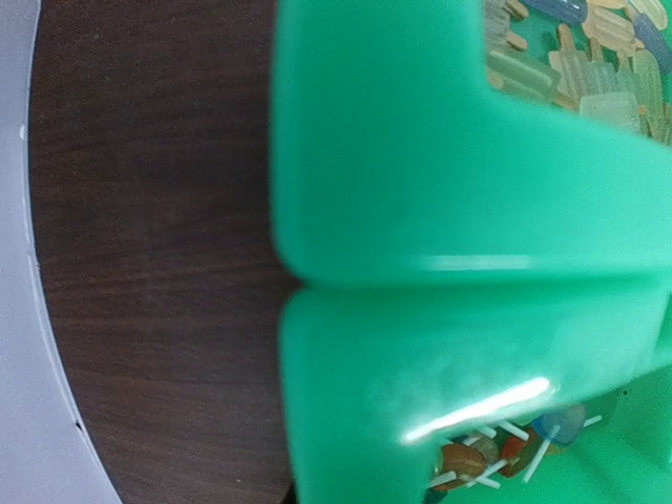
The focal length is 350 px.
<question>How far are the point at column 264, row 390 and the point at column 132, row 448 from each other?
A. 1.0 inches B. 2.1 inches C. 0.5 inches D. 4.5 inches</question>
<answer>D.</answer>
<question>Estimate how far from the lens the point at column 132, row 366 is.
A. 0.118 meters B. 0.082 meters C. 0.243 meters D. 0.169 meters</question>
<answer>D.</answer>
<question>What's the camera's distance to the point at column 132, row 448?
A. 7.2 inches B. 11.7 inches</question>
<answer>A.</answer>
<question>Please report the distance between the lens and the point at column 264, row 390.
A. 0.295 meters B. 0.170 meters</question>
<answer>B.</answer>
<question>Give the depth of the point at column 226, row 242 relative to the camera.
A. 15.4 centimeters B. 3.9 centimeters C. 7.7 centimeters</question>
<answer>A.</answer>
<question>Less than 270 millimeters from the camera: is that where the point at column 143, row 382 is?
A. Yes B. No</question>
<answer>A.</answer>
